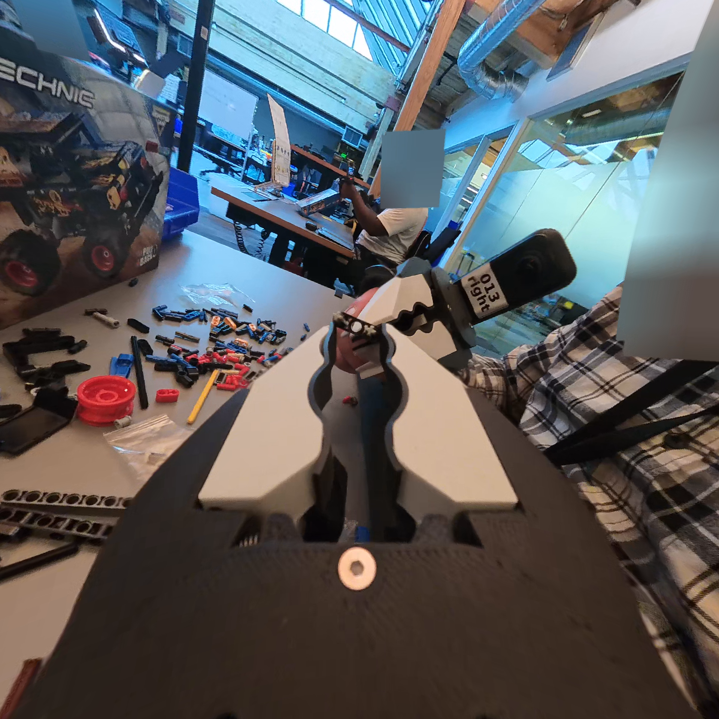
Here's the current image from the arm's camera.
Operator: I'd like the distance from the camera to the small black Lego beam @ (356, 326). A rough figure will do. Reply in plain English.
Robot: Around 15 cm.
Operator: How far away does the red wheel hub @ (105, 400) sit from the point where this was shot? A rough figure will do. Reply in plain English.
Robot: 20 cm.
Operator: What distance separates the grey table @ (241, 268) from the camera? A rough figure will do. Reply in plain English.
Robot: I'd say 56 cm.
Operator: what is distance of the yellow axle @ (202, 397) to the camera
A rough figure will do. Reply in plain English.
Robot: 25 cm.
